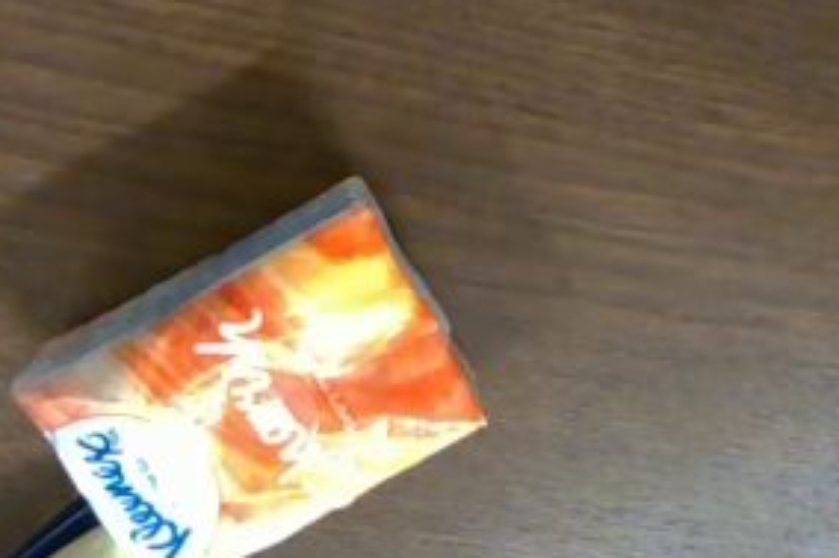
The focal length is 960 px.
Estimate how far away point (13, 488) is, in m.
0.204
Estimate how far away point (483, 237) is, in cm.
20.4
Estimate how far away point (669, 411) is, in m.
0.217
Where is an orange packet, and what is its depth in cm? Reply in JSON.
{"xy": [264, 391], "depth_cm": 17.3}
